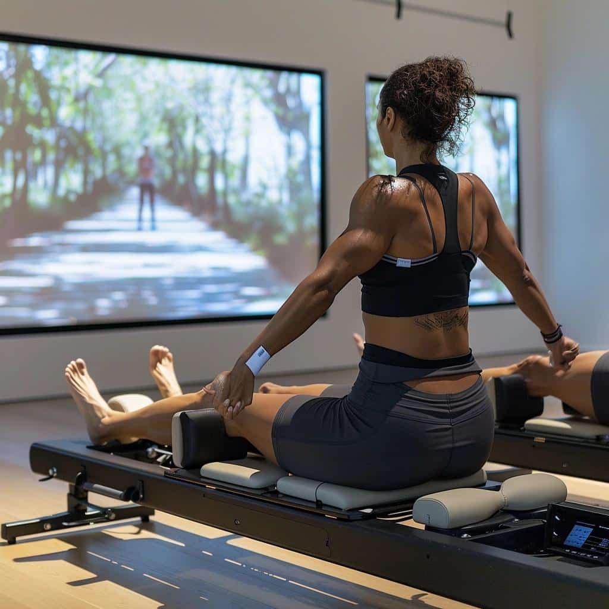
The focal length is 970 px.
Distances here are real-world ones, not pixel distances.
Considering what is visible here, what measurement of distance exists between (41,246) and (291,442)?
149 inches

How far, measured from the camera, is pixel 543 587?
1.62 m

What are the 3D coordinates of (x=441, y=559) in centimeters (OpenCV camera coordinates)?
(25, 47, 178)

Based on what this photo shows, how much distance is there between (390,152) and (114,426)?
3.97 feet

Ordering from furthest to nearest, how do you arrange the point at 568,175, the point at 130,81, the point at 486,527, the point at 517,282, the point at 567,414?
the point at 568,175 > the point at 130,81 > the point at 567,414 > the point at 517,282 > the point at 486,527

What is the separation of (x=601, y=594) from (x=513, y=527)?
0.41 m

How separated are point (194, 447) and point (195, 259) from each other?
393 cm

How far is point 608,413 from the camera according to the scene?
2871 mm

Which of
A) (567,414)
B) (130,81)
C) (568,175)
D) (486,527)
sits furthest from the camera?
(568,175)

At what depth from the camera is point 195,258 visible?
6199 millimetres

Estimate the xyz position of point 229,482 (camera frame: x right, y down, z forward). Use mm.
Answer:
(-170, 405, 2225)

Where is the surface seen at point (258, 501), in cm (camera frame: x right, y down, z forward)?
(-10, 43, 212)

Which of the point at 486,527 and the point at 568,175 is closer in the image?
the point at 486,527

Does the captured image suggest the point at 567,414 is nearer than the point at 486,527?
No

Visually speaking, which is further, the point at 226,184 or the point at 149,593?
the point at 226,184

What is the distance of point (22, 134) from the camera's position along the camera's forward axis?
18.0 feet

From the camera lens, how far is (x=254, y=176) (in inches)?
256

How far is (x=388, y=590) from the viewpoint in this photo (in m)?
2.35

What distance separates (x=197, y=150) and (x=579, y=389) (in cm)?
380

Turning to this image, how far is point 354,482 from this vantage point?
2.02 meters

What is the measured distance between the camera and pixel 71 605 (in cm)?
222

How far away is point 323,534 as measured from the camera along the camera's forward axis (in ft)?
6.50

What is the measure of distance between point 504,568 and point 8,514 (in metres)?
1.87
